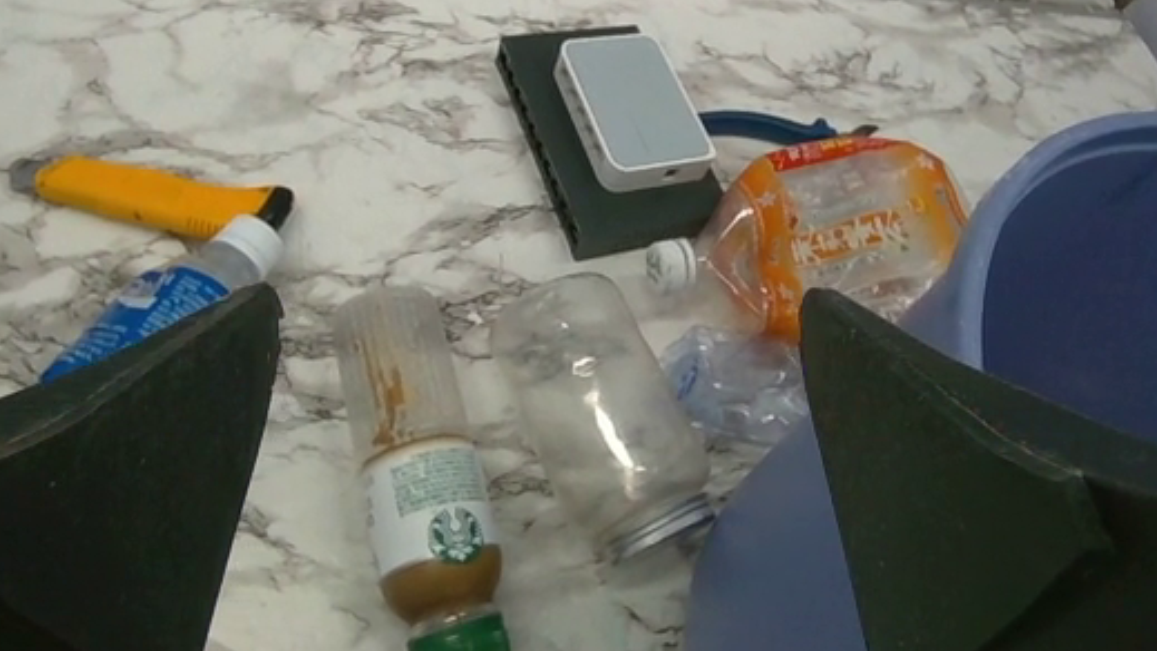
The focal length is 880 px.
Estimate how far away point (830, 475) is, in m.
0.132
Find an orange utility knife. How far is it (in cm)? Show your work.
Location: (161, 199)
Edge pixels: (13, 178), (284, 219)
Span in the image = sqrt((284 - 13)^2 + (219 - 178)^2) = 274 px
Real span: about 14.6 cm
Distance = focal length * real span / span in the image = 880 * 14.6 / 274 = 46.9 cm
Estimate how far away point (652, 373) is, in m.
0.411
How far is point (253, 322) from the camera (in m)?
0.137
